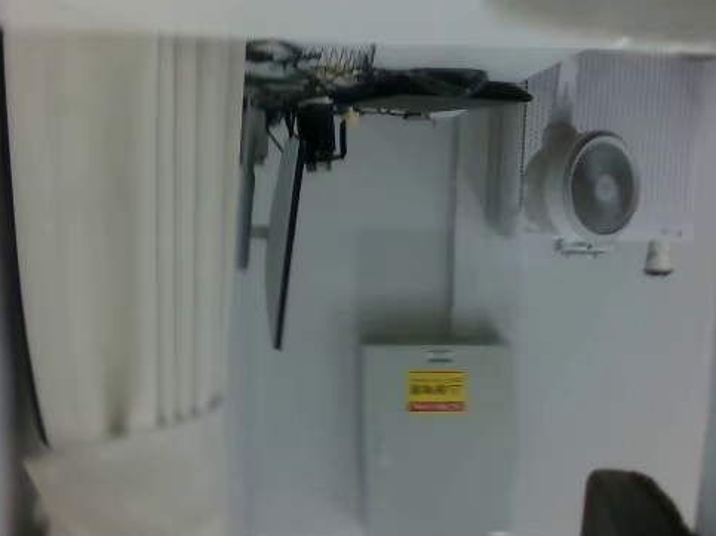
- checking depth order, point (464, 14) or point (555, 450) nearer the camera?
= point (464, 14)
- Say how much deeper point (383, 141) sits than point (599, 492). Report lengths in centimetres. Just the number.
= 296
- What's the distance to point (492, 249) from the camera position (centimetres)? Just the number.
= 315
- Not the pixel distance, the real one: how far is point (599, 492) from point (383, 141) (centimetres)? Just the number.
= 299
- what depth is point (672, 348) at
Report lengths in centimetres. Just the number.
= 321
